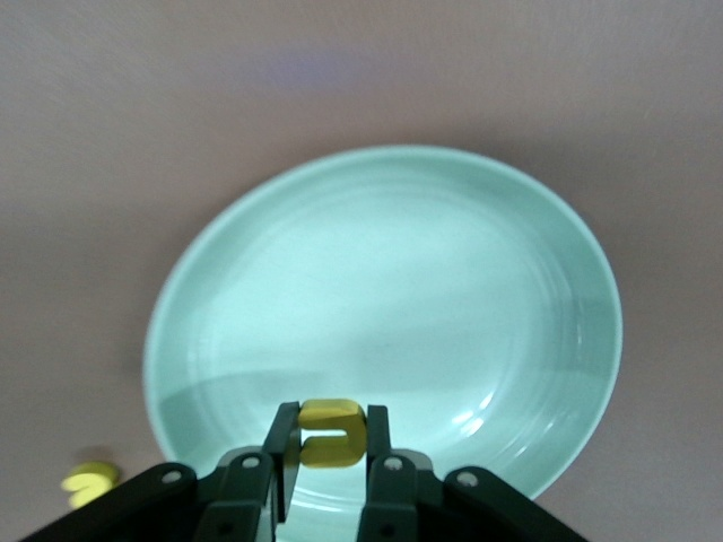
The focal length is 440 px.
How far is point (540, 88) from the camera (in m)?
0.17
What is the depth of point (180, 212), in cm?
17.3
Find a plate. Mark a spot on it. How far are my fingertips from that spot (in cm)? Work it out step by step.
Where the fingertips would meet: at (335, 431), depth ≈ 16.4 cm
Plate: at (420, 281), depth ≈ 18.9 cm
Ahead = object depth − fingertip depth = 18.9 − 16.4 = 2.5 cm
Right of the fingertips ≈ 3.5 cm
Down from the fingertips ≈ -5.6 cm
Distance = √(ahead² + right² + down²) = √(2.5² + 3.5² + (-5.6)²) = 7.1 cm
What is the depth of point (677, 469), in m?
0.25
